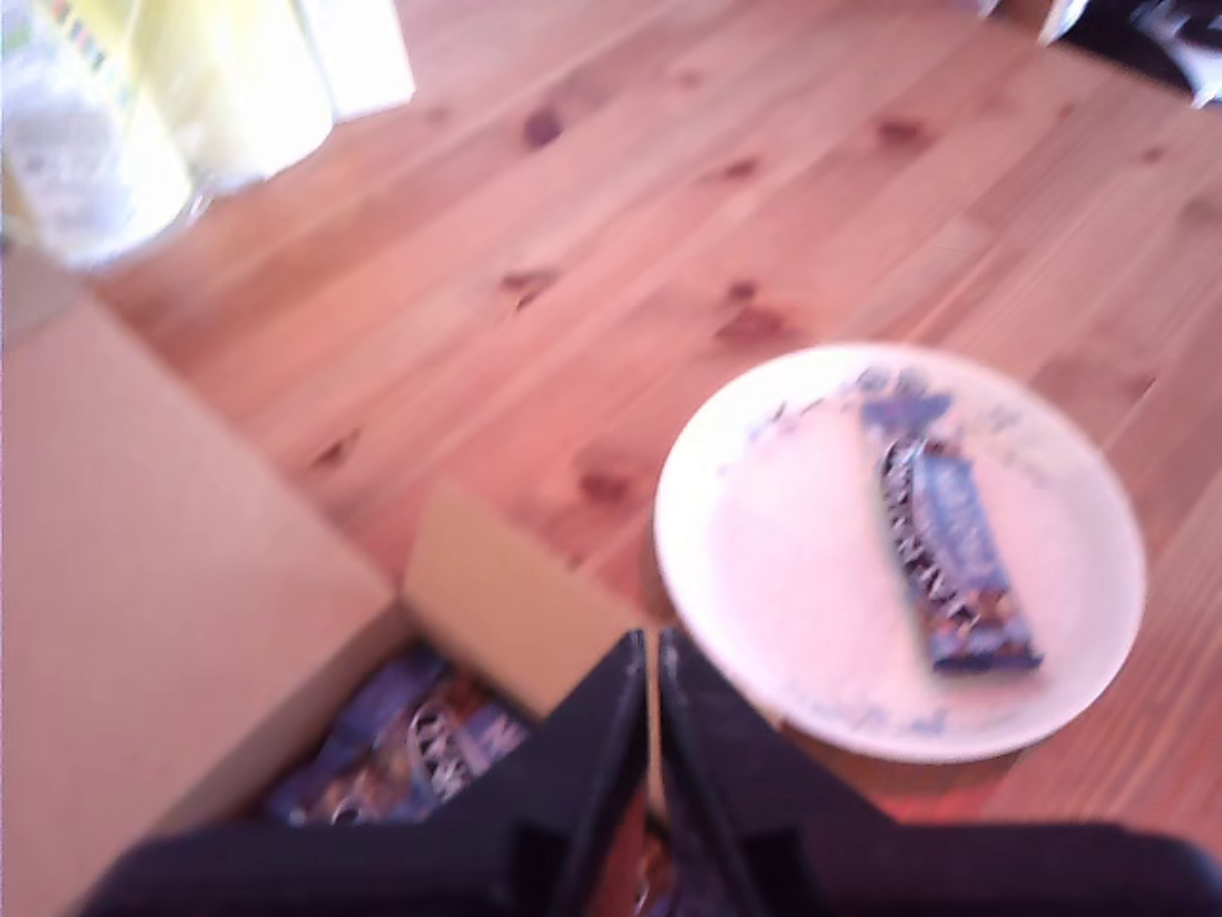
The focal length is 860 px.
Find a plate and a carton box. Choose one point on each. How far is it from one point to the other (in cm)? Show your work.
Plate: pixel (774, 553), depth ≈ 38.5 cm
Carton box: pixel (193, 621), depth ≈ 27.0 cm
Difference in the image plane ≈ 20.1 cm
Depth difference = 38.5 - 27.0 = 11.5 cm
Total distance = √(difference in the image plane² + depth difference²) = √(20.1² + 11.5²) = 23.2 cm
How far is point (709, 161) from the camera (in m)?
0.55
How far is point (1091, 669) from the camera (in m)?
0.33
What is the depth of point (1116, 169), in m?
0.53
